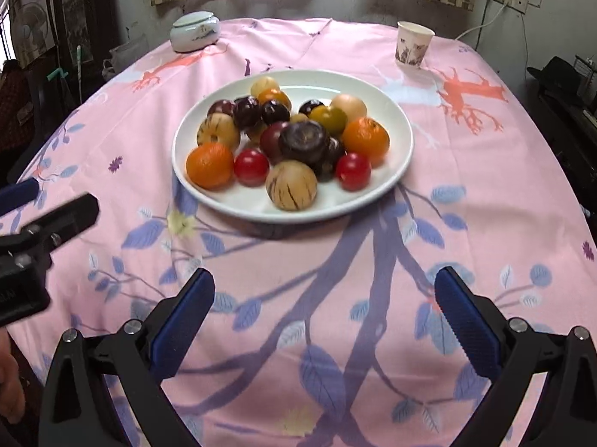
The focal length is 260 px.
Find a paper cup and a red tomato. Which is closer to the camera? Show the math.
Paper cup: at (414, 37), depth ≈ 39.7 cm
Red tomato: at (352, 171), depth ≈ 22.5 cm
Comparison: 22.5 < 39.7
Closer to the camera: red tomato
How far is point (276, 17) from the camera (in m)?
1.036
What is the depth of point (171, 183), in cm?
24.3
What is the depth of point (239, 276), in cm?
19.1
